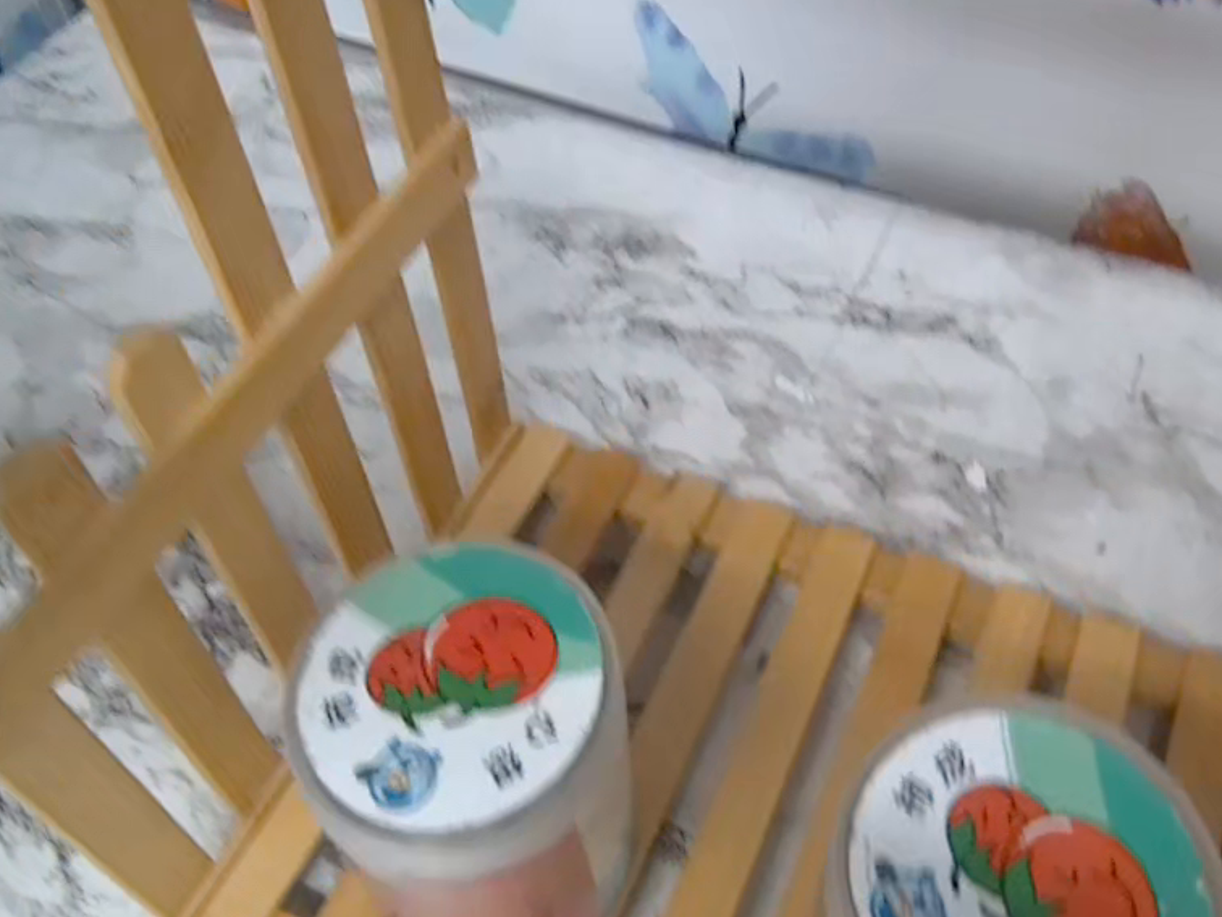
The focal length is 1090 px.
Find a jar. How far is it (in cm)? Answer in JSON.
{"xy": [459, 684], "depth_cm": 26.7}
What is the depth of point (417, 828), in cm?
24.6
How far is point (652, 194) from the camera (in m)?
0.539
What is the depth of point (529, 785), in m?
0.251
